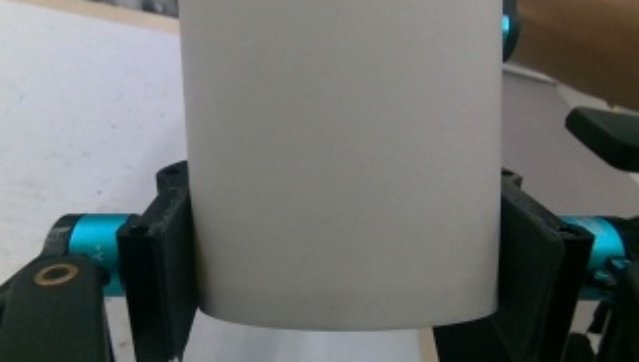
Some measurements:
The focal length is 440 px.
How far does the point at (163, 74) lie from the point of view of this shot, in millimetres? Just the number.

430

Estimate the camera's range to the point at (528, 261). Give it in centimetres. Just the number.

7.9

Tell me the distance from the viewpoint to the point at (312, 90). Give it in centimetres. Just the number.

7.0

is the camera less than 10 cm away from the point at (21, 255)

No.

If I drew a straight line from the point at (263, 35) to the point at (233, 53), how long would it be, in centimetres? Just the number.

0.6

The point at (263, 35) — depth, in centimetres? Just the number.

7.0

